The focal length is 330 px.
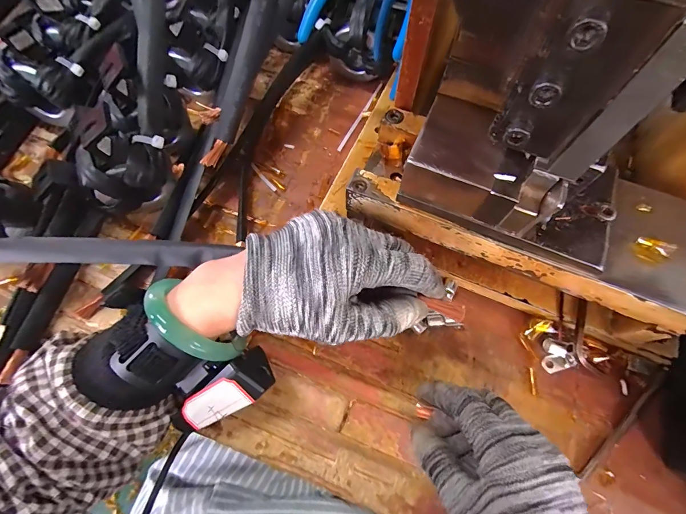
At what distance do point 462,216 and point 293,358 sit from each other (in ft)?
0.555

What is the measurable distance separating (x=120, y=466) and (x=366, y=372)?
0.184 metres

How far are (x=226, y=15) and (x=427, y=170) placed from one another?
275 millimetres

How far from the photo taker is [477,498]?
0.569ft

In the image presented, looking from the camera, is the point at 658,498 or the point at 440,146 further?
the point at 658,498

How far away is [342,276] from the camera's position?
16.9 centimetres

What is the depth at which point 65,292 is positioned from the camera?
0.283 meters

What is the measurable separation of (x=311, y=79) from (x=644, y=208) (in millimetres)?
348

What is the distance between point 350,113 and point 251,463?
0.388 metres

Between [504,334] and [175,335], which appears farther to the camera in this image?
[504,334]

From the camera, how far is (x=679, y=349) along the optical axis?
0.251m

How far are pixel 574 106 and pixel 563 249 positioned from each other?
109 mm

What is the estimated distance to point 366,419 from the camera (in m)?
0.247

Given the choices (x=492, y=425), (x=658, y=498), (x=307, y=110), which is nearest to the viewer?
(x=492, y=425)

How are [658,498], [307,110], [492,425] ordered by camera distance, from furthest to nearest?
1. [307,110]
2. [658,498]
3. [492,425]

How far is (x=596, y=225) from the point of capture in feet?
0.668

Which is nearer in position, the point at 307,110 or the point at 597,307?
the point at 597,307

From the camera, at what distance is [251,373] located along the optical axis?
20.9 cm

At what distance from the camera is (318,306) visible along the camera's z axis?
174 mm

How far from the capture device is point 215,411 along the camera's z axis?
214 mm

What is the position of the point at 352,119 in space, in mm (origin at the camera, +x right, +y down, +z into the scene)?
(11, -154, 365)

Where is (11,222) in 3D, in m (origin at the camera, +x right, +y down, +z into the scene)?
(-0.275, -0.029, 0.271)

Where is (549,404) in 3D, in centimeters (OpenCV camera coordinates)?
(15.9, 11.4, 25.1)
